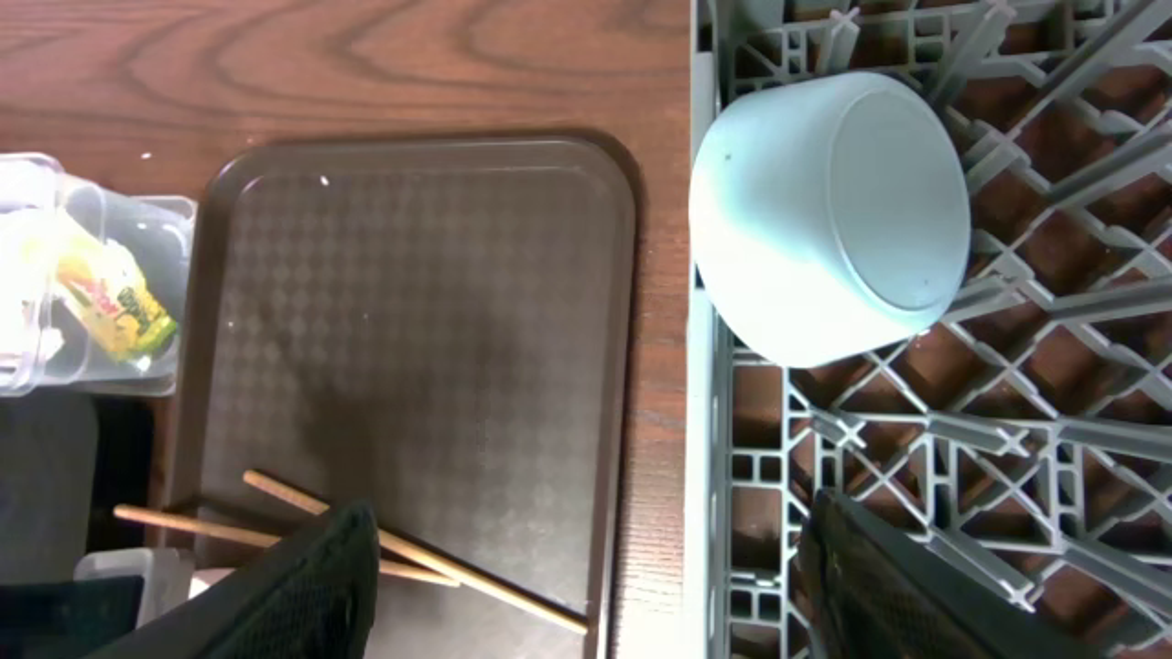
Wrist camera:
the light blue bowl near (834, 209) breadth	0.109 m
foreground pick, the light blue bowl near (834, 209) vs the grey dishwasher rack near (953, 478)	The light blue bowl
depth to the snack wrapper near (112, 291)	0.415 m
